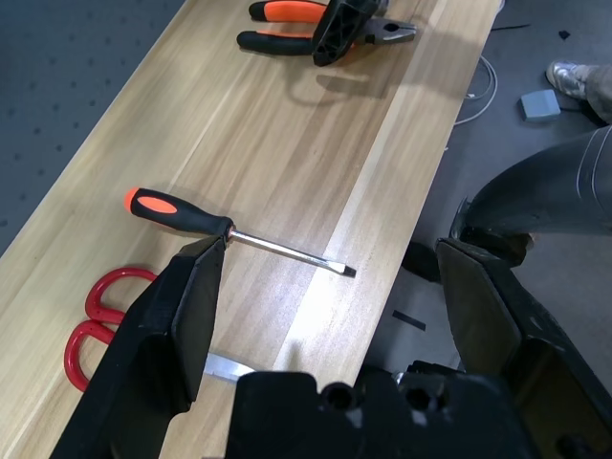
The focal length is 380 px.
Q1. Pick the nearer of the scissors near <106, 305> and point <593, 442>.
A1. point <593, 442>

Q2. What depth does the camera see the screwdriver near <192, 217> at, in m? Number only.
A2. 0.278

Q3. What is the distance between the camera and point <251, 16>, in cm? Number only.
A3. 36.1

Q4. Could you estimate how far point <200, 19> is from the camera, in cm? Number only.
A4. 36.6

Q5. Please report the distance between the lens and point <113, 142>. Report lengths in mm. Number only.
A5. 325

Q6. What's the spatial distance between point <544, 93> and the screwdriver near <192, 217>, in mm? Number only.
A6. 996

